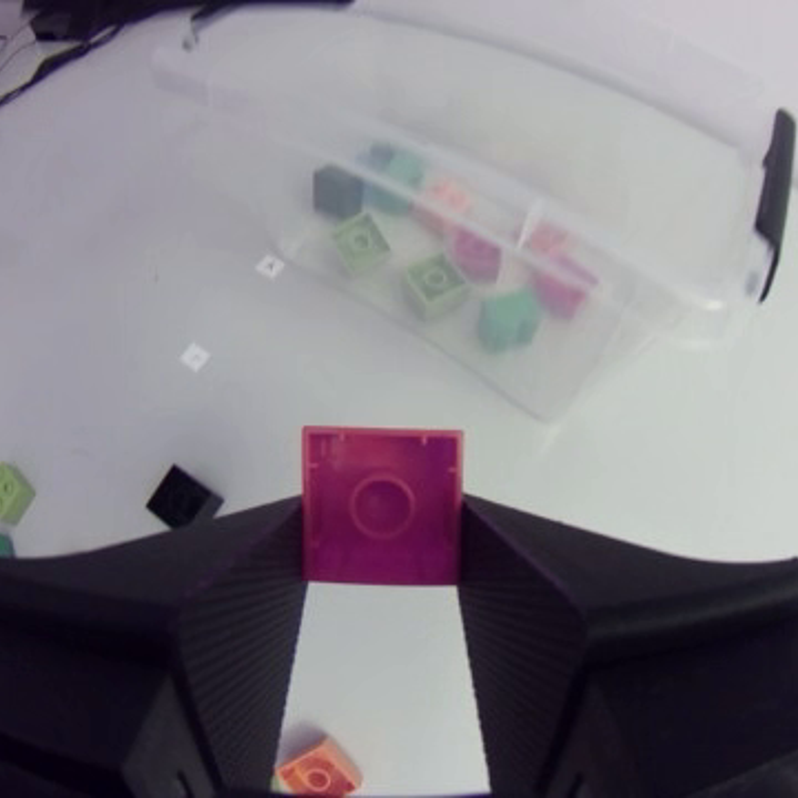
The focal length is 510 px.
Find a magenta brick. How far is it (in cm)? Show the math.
Position in the image: (380, 508)
Edge pixels: (382, 428), (382, 584)
Apparent size = 584 - 428 = 156 px
True size ≈ 3.2 cm
Depth = focal length · true size / apparent size = 510 · 3.2 / 156 = 10.5 cm
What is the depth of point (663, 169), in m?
0.250
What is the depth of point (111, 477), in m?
0.288
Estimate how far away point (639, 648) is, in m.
0.038
